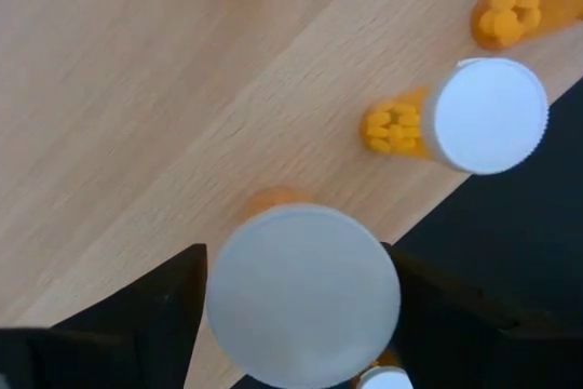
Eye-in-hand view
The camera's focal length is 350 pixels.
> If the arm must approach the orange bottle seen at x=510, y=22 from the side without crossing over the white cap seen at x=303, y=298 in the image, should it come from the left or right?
right
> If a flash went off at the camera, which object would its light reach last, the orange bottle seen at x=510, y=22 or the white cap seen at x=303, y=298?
the orange bottle
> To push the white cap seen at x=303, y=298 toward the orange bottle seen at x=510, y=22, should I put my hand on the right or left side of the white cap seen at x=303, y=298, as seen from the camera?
left
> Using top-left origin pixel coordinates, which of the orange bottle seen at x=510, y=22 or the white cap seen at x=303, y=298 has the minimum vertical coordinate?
the orange bottle
